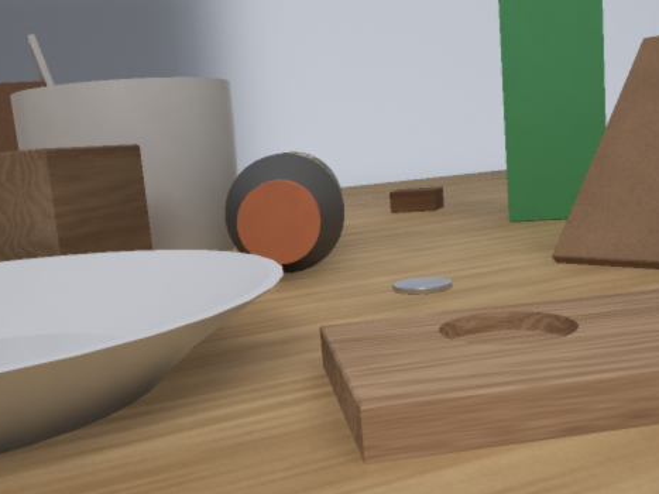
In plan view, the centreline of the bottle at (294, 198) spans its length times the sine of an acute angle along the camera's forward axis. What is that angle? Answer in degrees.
90 deg
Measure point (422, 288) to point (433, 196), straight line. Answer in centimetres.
28.3 cm
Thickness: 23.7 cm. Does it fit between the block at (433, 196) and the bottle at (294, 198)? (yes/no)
no
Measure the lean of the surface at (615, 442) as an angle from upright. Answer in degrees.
90 deg
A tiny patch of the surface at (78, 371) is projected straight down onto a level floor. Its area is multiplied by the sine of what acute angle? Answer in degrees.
57 deg
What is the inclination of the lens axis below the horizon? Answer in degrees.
8 deg
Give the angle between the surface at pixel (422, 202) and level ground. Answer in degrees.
89 deg
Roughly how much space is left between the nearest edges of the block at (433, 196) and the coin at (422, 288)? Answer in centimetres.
26.2 cm
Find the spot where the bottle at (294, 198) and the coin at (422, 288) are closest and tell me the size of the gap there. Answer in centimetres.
3.3 cm
